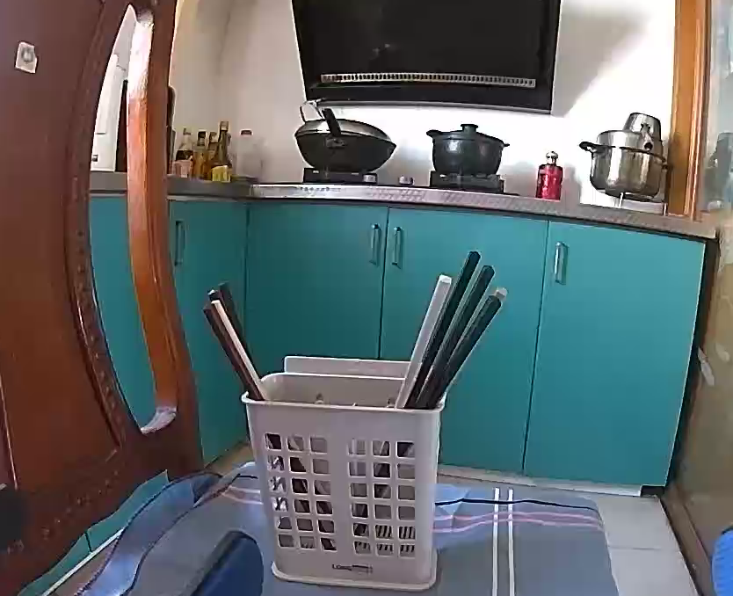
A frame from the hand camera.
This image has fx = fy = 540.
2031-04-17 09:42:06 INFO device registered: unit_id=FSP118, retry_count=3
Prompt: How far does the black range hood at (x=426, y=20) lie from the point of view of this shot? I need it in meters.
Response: 1.63 m.

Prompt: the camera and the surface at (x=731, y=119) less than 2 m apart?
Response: Yes.

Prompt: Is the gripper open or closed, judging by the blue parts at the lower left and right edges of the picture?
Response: It looks open, with a wide gap between the blue parts.

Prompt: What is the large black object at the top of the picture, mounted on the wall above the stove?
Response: It is a range hood.

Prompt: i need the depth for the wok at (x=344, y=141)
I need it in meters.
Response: 1.57 m.

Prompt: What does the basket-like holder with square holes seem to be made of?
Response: Plastic

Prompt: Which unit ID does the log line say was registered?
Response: The registered unit ID is FSP118.

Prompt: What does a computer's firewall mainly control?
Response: Incoming and outgoing network traffic

